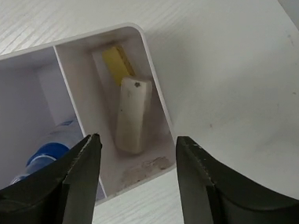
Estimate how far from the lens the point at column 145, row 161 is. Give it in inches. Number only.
8.5
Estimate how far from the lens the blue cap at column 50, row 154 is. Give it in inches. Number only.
6.2
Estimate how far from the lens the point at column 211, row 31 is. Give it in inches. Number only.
9.8
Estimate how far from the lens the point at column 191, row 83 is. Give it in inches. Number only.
10.1
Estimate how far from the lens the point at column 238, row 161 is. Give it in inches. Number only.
10.5
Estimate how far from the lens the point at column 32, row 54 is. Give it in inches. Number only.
6.8
